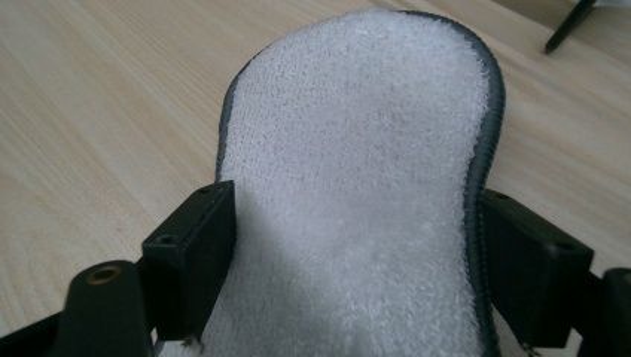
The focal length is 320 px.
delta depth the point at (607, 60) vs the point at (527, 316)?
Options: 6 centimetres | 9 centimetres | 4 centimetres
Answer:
6 centimetres
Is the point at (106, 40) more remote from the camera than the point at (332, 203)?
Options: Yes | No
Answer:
Yes
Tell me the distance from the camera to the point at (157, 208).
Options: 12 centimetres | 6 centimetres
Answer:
12 centimetres
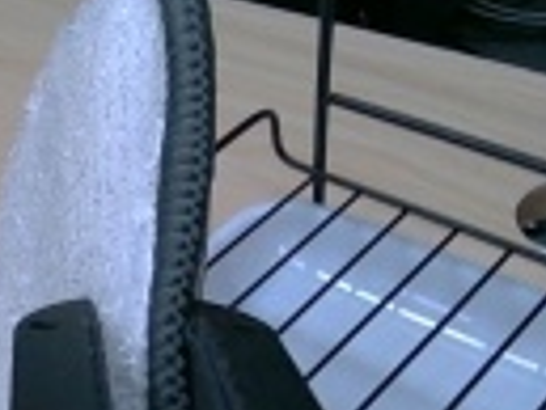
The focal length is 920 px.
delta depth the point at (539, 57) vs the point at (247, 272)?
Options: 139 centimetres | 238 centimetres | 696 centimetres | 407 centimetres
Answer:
139 centimetres
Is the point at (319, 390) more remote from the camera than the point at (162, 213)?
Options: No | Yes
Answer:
Yes
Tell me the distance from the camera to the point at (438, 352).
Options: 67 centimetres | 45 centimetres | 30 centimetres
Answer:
30 centimetres
